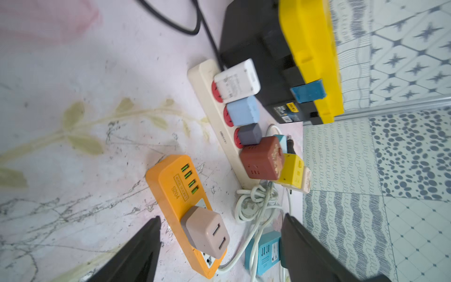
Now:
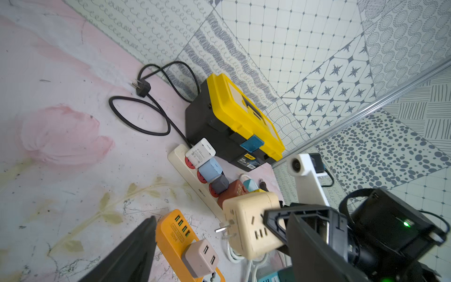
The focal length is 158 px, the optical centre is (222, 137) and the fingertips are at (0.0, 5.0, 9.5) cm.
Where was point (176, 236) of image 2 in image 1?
[179, 192]
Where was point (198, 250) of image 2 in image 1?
[205, 230]
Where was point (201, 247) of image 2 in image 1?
[211, 225]
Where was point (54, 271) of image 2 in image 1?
out of view
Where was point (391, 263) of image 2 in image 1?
out of view
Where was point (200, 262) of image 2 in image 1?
[204, 241]
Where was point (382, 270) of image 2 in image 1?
out of view
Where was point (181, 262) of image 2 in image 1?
[179, 226]
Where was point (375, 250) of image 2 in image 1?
out of view
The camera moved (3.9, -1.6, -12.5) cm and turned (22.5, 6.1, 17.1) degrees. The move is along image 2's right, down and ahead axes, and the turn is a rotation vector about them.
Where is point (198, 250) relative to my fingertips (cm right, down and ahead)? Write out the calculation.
Match in image 1: (205, 230)
Lens distortion: small
With the camera's turn undone = (205, 230) rotated by (-22.5, -6.1, -17.1) degrees = (230, 352)
Shift in y = 352 - 250 = 102 px
Pixels from centre = 352 - 137 = 215 px
Depth = (focal length · move down - pixels from centre · move ahead) / shift = (158 · (-1.6) - 215 · (-12.5)) / 102 = (-252.8 - (-2687.5)) / 102 = 2434.7 / 102 = 23.9 cm
Right of the camera ≈ -3.7 cm
Down from the camera ≈ 16.1 cm
Offset = (right, down, depth) - fingertips = (-3.7, 16.1, 23.9) - (0.0, 5.0, 9.5) = (-3.7, 11.1, 14.4) cm
Between the fingers? no
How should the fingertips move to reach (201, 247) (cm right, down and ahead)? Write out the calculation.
Match in image 1: (211, 225)
Lens distortion: small
With the camera's turn undone = (211, 225) rotated by (-22.5, -6.1, -17.1) degrees = (235, 338)
Shift in y = 338 - 247 = 91 px
Pixels from centre = 338 - 137 = 201 px
Depth = (focal length · move down - pixels from centre · move ahead) / shift = (158 · (-1.6) - 201 · (-12.5)) / 91 = (-252.8 - (-2512.5)) / 91 = 2259.7 / 91 = 24.8 cm
Right of the camera ≈ -3.2 cm
Down from the camera ≈ 16.2 cm
Offset = (right, down, depth) - fingertips = (-3.2, 16.2, 24.8) - (0.0, 5.0, 9.5) = (-3.2, 11.2, 15.3) cm
Between the fingers? no
